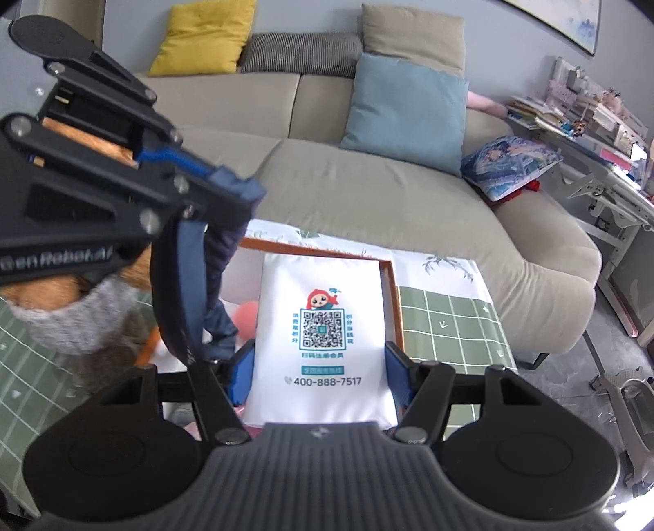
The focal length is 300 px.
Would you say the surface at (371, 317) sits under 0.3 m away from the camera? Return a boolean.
true

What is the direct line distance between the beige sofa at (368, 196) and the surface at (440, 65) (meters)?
That's roughly 0.786 m.

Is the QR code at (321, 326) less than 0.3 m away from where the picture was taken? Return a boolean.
true

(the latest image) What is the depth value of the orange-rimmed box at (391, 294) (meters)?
Roughly 0.313 m from the viewpoint.

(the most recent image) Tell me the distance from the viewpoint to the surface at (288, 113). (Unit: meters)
Maybe 1.062 m.

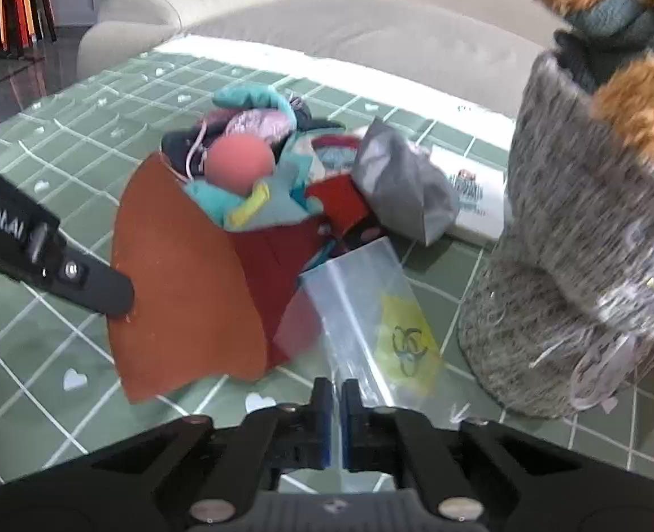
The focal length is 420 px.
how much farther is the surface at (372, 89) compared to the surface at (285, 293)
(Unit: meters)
The surface at (372, 89) is 0.256 m farther back.

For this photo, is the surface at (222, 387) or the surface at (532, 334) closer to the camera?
The surface at (532, 334) is closest.

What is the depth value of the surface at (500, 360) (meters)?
It's about 0.196 m away.

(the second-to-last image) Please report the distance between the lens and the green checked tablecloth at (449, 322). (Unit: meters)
Maybe 0.441 m.

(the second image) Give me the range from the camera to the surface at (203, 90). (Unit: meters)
It's 0.443 m away.

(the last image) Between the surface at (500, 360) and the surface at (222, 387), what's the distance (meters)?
Around 0.141 m, point to point.

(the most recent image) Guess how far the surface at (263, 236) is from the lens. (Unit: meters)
0.233 m or so.

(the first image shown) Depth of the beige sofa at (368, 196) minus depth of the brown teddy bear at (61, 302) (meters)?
Approximately 0.542 m.

